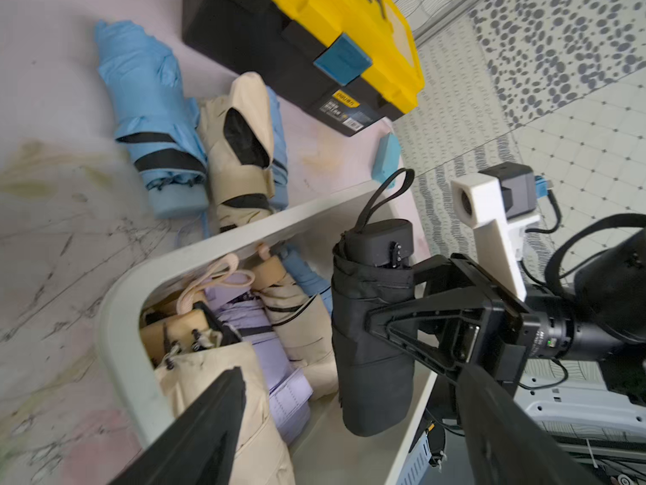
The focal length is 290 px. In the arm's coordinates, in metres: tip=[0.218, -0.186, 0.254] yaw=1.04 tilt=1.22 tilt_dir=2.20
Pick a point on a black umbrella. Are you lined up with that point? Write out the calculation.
Black umbrella: at (368, 372)
Going straight down, the gripper lands at: (135, 406)
Gap right in the image: about 0.098 m
Gap up in the image: about 0.018 m
Image right, in the arm's axes = (cos(yaw), sin(yaw)) = (cos(1.04), sin(1.04)) = (0.506, 0.862)
Image up, in the arm's axes = (-sin(yaw), cos(yaw)) = (-0.862, 0.506)
Move = gap right * image right + gap up * image up = 0.098 * (0.506, 0.862) + 0.018 * (-0.862, 0.506) = (0.034, 0.094) m
Goal = tip + move = (0.218, -0.186) + (0.034, 0.094) = (0.252, -0.092) m
Distance to move = sqrt(0.034^2 + 0.094^2) = 0.100 m
Lined up (within 0.02 m)? 0.100 >= 0.02, so no
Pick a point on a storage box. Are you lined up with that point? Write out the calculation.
Storage box: at (124, 301)
Going straight down, the gripper lands at: (135, 406)
Gap right in the image: about -0.056 m
Gap up in the image: about 0.033 m
Image right, in the arm's axes = (cos(yaw), sin(yaw)) = (cos(1.04), sin(1.04)) = (0.506, 0.862)
Image up, in the arm's axes = (-sin(yaw), cos(yaw)) = (-0.862, 0.506)
Move = gap right * image right + gap up * image up = -0.056 * (0.506, 0.862) + 0.033 * (-0.862, 0.506) = (-0.057, -0.032) m
Goal = tip + move = (0.218, -0.186) + (-0.057, -0.032) = (0.161, -0.218) m
Distance to move = sqrt((-0.057)^2 + (-0.032)^2) = 0.065 m
Lined up (within 0.02 m)? 0.065 >= 0.02, so no
